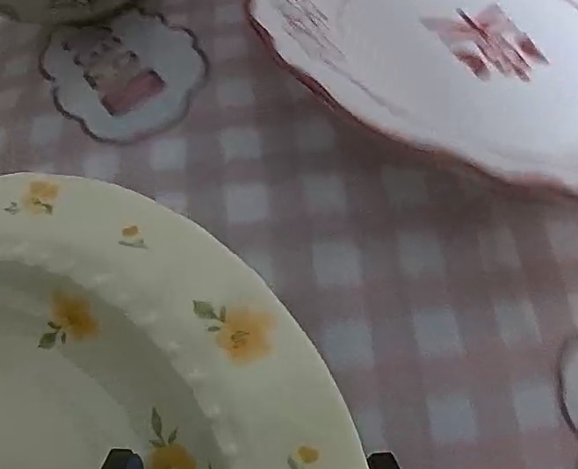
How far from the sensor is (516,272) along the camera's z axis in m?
0.149

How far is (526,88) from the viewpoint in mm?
180

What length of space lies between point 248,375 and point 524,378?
0.259ft

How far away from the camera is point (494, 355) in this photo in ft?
0.449

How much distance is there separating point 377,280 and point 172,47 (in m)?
0.125

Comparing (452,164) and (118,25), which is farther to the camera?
(118,25)

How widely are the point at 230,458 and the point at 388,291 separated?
0.230ft

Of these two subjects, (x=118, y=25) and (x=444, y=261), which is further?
(x=118, y=25)

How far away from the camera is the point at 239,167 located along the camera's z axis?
6.78 inches

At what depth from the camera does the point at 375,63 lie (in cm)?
19.1

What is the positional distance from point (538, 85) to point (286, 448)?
15.9 cm

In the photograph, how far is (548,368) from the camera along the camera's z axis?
13.4cm

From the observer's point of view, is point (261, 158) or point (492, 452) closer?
point (492, 452)

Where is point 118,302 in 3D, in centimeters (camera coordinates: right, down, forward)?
(-3.7, 1.4, 11.4)

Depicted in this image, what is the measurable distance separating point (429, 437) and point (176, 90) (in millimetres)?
145

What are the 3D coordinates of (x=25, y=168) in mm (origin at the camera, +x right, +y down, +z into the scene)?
(-95, -27, 181)

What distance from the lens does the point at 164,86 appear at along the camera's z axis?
19.4 centimetres

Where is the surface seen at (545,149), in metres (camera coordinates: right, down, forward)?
(0.084, -0.031, 0.164)

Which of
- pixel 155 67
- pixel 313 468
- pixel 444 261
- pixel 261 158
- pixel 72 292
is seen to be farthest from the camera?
pixel 155 67

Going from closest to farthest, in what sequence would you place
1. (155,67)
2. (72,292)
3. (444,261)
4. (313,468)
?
(313,468) < (72,292) < (444,261) < (155,67)

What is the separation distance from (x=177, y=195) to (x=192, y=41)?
7.5 centimetres

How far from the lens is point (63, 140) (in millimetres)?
186

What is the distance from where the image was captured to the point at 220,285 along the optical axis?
0.112 meters
